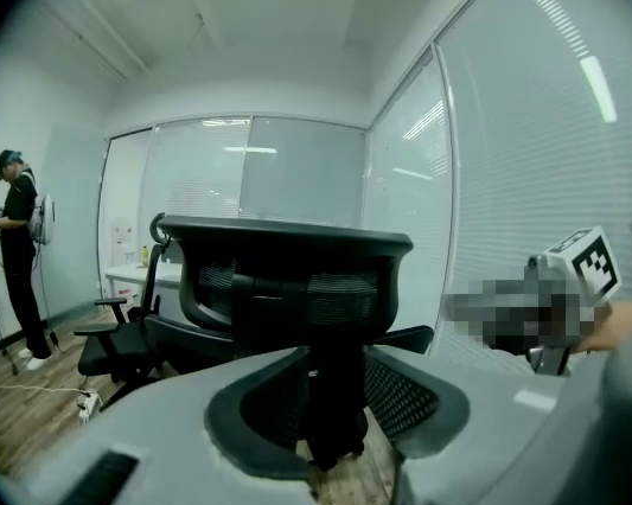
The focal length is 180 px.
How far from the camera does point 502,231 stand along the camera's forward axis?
0.421 meters

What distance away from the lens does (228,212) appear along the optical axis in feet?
5.682

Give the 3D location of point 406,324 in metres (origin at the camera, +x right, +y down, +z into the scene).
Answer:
(0.536, 0.432, 0.942)

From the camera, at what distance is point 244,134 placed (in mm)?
1674

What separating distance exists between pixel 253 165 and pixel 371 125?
131.7 centimetres

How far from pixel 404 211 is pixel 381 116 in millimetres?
1107

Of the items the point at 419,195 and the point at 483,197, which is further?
the point at 419,195

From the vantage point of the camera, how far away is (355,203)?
1.832m

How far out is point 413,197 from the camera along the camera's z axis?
96.6 centimetres

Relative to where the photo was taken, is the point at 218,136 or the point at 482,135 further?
the point at 218,136

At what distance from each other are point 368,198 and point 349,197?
0.220m

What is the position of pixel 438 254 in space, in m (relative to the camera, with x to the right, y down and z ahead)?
(0.583, 0.003, 0.742)

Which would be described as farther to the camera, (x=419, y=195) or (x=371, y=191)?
(x=371, y=191)

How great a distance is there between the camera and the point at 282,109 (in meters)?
1.668

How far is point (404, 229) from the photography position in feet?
3.427

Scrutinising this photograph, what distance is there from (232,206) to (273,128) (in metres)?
0.925

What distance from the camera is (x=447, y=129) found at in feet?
2.142

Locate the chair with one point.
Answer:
(291, 280)
